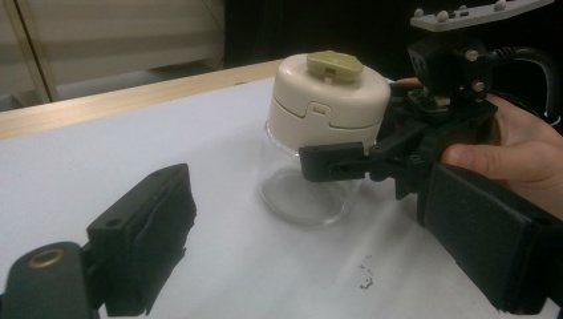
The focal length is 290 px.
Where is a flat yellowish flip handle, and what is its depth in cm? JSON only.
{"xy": [332, 63], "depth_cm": 16.4}
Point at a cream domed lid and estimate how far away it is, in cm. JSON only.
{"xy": [328, 100], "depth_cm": 16.7}
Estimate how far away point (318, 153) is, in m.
0.172
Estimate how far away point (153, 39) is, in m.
1.473
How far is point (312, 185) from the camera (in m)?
0.204
